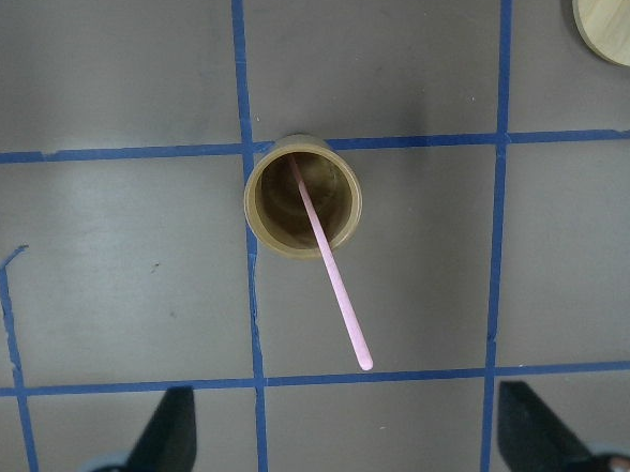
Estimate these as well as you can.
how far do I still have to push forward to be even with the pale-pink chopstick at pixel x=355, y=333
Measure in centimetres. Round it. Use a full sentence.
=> In the gripper's forward direction, the gap from the tips to the pale-pink chopstick at pixel x=355, y=333 measures 11 cm.
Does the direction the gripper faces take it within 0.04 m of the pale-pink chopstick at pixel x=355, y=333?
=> yes
